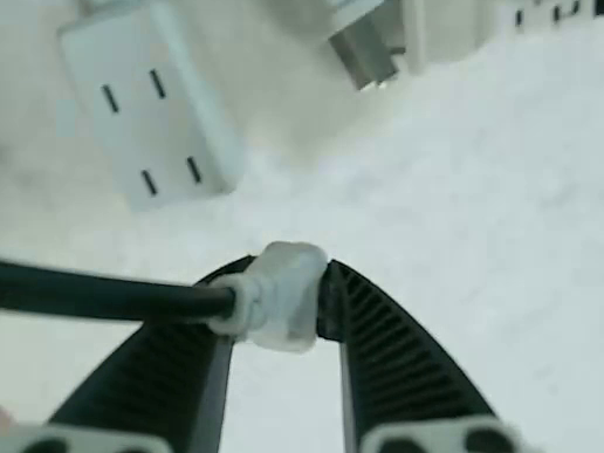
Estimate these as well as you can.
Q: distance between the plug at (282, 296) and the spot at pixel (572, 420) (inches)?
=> 5.7 inches
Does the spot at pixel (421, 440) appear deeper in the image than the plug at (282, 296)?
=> no
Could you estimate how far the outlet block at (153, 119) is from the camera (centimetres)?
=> 11.8 centimetres
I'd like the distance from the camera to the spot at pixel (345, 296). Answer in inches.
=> 4.7 inches
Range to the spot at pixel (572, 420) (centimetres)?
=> 20.1 centimetres
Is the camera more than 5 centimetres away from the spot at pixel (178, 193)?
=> yes
